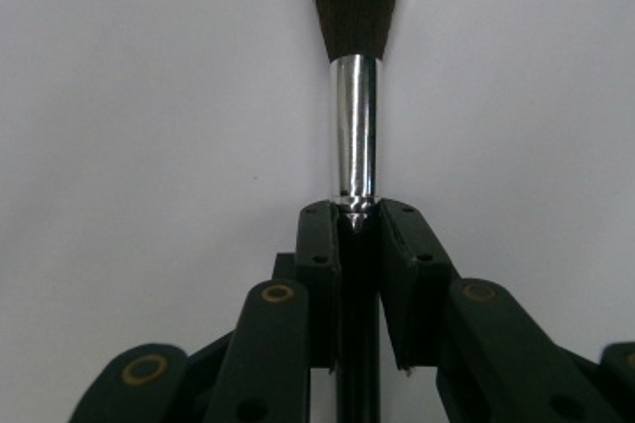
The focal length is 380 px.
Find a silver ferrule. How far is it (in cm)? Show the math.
Pixel: (355, 69)
Endpoints: (355, 55), (355, 200)
Size in the image = 200 − 55 = 145 px
Physical size ≈ 3.3 cm
Depth = focal length × physical size / size in the image = 380 × 3.3 / 145 = 8.6 cm
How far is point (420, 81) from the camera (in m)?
0.112
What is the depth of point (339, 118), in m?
0.090
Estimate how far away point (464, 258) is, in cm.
11.0
